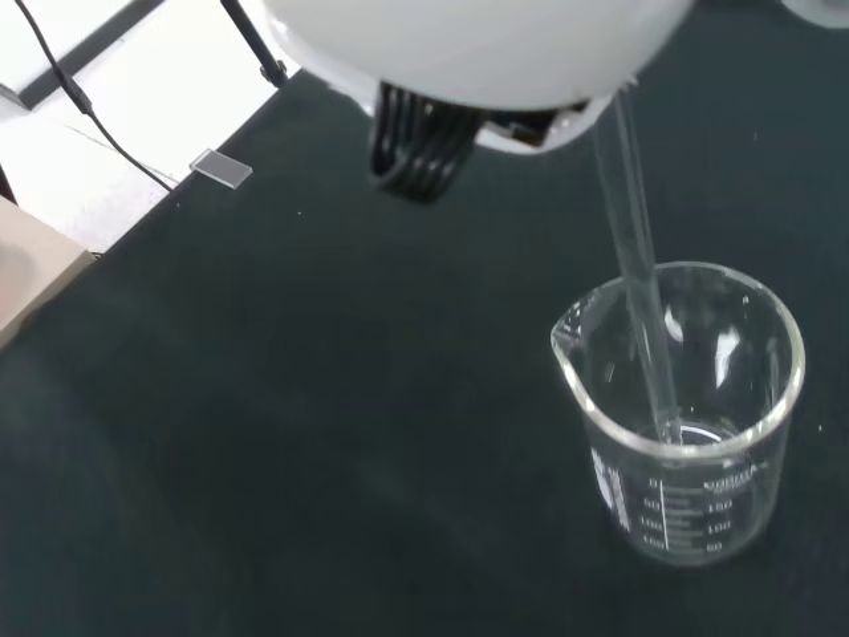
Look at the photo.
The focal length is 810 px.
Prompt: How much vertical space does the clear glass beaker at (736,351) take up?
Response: 0.100 meters

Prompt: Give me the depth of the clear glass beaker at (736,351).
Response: 0.271 meters

